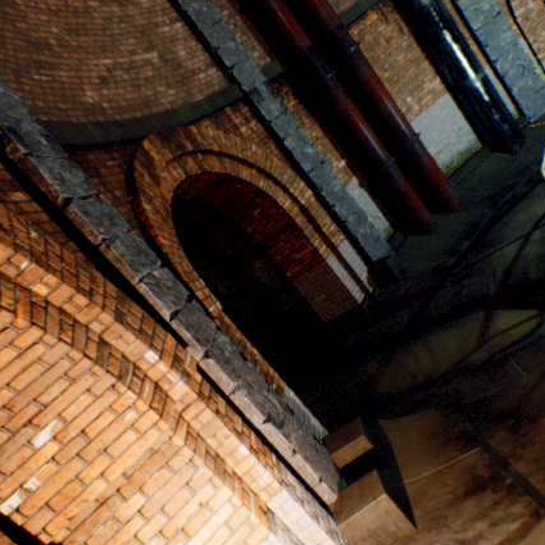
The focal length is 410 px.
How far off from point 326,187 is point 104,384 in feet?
21.2

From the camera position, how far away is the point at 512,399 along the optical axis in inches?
164

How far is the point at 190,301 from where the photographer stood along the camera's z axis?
3.70m

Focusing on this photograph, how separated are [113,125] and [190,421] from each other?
3.77 m

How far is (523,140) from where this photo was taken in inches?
373

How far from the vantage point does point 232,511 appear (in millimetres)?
2543

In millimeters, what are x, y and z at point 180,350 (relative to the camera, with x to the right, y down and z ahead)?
(-674, 574, 2942)

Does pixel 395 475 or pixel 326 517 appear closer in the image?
pixel 326 517

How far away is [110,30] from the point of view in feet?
20.3

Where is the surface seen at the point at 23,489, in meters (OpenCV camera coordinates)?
(-1.33, 1.16, 2.12)

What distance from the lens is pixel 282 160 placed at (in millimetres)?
7796

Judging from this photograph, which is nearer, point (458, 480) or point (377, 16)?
point (458, 480)

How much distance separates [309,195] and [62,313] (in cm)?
601

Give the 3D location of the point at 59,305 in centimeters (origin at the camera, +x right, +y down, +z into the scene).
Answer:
(-119, 19, 226)

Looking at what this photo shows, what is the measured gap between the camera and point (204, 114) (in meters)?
6.73

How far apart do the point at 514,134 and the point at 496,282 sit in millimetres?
4966

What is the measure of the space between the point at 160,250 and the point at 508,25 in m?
9.84

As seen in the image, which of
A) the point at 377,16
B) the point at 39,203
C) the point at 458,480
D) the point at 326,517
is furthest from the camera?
the point at 377,16

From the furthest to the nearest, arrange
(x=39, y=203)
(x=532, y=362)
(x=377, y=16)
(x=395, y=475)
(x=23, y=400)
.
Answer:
(x=377, y=16), (x=532, y=362), (x=395, y=475), (x=39, y=203), (x=23, y=400)

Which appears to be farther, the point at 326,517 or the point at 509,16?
the point at 509,16

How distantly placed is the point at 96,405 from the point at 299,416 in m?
2.59

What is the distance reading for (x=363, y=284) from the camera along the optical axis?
7.91 meters

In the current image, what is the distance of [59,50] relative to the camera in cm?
511
